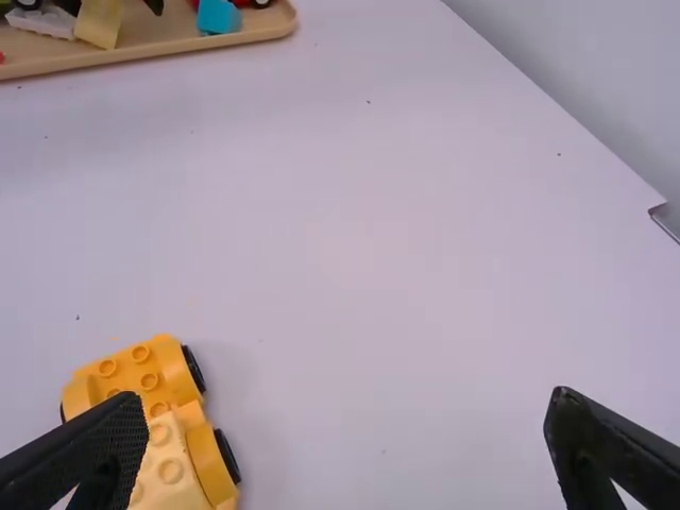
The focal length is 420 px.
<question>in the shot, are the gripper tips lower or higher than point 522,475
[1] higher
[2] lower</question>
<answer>[1] higher</answer>
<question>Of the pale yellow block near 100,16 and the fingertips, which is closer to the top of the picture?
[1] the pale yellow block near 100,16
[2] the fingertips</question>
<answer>[1] the pale yellow block near 100,16</answer>
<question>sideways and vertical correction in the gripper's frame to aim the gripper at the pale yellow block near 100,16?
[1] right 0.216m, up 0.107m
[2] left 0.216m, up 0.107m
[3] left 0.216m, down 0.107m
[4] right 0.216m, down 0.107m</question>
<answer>[2] left 0.216m, up 0.107m</answer>
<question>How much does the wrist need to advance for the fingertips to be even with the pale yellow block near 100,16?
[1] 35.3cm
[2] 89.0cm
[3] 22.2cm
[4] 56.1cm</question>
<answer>[1] 35.3cm</answer>
